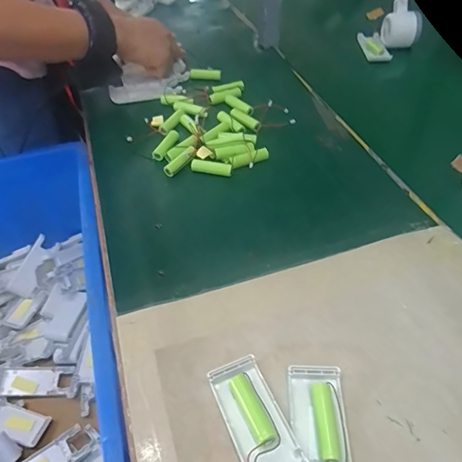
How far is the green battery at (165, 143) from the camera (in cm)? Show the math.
Endpoints: (176, 131), (154, 160)
True span ~ 4.5 cm
Span in the image = sqrt((176 - 154)**2 + (160 - 131)**2) = 36 px
Focal length ~ 380 px
Distance = focal length * true span / span in the image = 380 * 4.5 / 36 = 47.5 cm
